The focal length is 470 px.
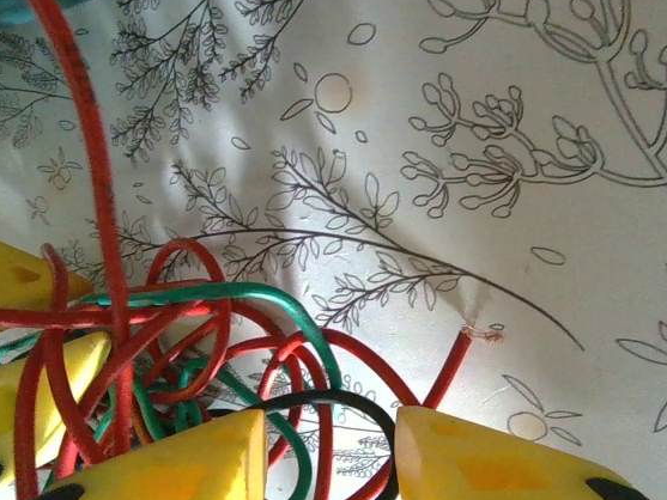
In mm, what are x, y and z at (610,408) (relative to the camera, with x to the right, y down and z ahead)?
(60, 34, 101)

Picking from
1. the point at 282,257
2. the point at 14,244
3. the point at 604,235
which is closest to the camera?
the point at 604,235

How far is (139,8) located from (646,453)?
16.0cm

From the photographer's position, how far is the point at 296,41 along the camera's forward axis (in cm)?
10.7

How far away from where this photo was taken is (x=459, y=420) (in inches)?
3.21

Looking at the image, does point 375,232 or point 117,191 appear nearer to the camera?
point 375,232

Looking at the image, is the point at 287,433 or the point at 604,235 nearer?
the point at 604,235

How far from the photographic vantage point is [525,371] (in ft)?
0.349

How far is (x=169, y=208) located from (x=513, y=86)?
0.093 metres

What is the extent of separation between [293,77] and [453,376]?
0.080 metres

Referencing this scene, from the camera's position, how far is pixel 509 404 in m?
0.109

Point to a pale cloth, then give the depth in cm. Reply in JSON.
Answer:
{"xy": [514, 146], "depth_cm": 9.6}

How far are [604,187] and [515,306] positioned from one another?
3.0cm

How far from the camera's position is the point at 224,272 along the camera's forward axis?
0.131 metres

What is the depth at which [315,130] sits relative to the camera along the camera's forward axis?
0.110 m

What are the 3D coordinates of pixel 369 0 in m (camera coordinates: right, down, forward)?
(0.008, -0.053, 0.099)

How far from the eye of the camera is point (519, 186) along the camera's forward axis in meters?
0.097

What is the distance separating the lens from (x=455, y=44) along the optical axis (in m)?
0.095
